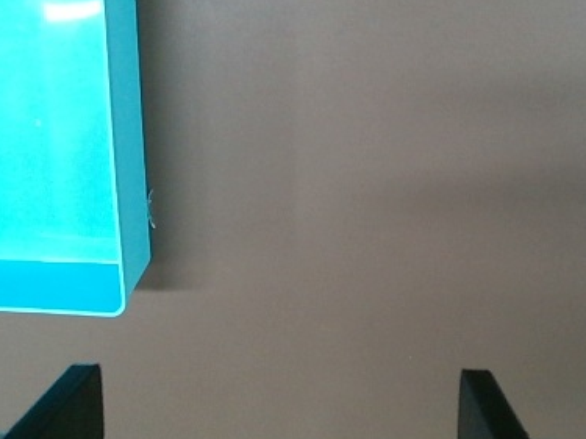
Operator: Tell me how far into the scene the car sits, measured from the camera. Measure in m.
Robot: Can't see any car
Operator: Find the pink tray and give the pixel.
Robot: Not in this picture
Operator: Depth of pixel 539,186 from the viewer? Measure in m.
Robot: 0.595 m
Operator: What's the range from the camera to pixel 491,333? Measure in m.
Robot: 0.649 m
